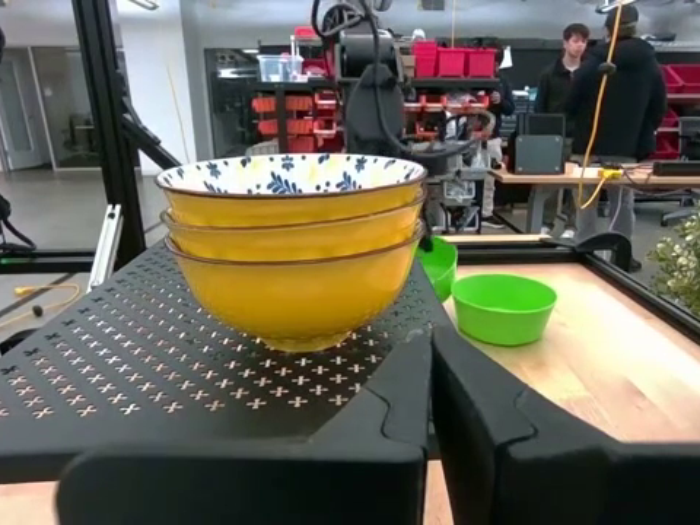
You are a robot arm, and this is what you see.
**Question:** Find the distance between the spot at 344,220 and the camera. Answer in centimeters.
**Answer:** 17.6 centimeters

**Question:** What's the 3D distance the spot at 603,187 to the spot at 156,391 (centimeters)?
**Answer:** 317.2 centimeters

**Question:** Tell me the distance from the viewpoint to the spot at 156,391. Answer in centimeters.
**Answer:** 20.3 centimeters

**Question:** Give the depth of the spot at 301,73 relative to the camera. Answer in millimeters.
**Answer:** 3438 millimeters

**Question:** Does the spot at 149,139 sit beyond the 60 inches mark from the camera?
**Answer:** no

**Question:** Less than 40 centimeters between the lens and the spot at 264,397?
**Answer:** yes

